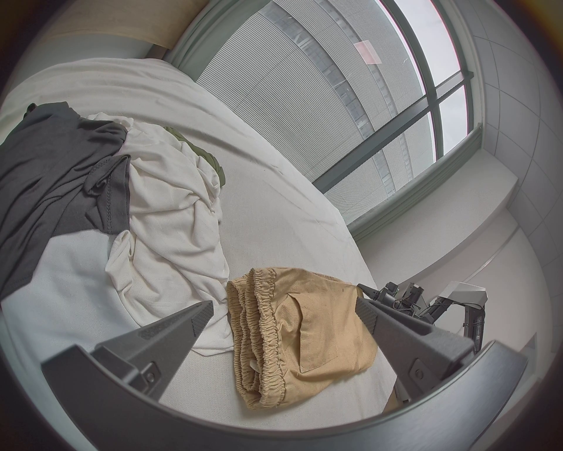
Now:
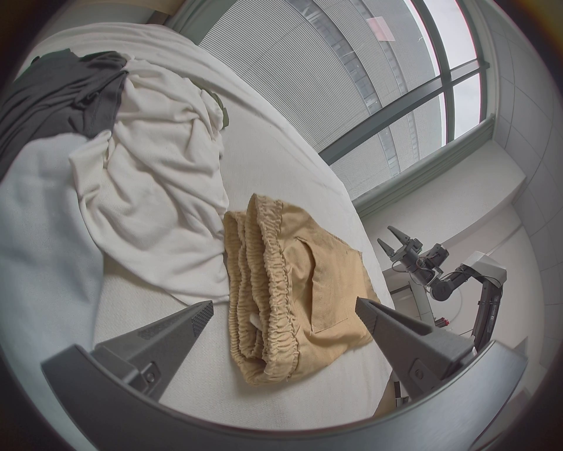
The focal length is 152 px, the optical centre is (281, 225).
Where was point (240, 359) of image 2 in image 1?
[243, 391]
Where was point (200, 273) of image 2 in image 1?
[211, 332]
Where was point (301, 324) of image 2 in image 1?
[290, 367]
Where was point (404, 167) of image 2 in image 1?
[399, 186]
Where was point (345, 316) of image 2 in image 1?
[335, 354]
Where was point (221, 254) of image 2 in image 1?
[225, 315]
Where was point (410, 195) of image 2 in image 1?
[404, 214]
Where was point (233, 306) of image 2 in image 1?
[237, 354]
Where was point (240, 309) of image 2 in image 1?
[242, 357]
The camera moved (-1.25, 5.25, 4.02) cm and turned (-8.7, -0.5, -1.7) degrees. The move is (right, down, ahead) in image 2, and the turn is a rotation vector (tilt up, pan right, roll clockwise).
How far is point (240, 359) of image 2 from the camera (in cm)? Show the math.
In image 1: (243, 391)
Lens distortion: too large to triangulate
Estimated depth: about 9.3 cm
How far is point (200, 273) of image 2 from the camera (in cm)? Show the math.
In image 1: (211, 332)
Lens distortion: too large to triangulate
Estimated depth: about 10.7 cm
